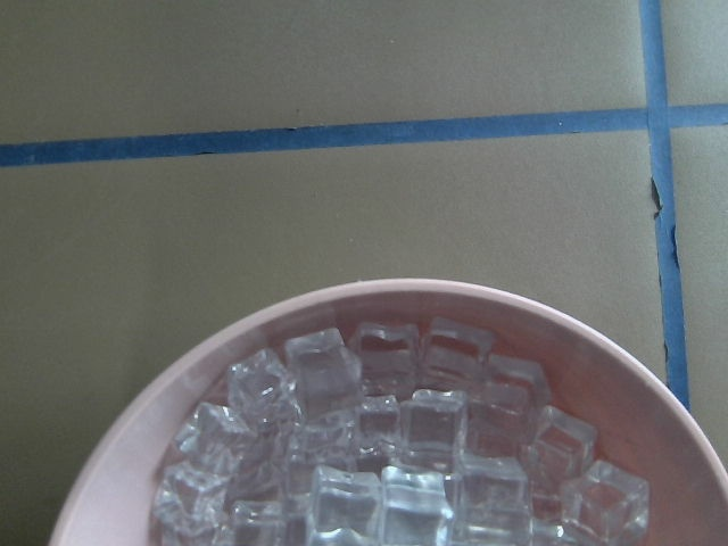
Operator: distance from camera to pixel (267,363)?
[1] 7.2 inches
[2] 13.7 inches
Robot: [1] 7.2 inches
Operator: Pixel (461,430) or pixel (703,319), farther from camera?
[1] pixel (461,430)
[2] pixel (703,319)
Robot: [2] pixel (703,319)
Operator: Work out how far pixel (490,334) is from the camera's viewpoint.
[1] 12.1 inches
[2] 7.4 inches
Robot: [2] 7.4 inches
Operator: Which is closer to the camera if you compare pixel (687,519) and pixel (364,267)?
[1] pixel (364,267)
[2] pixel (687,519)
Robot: [2] pixel (687,519)
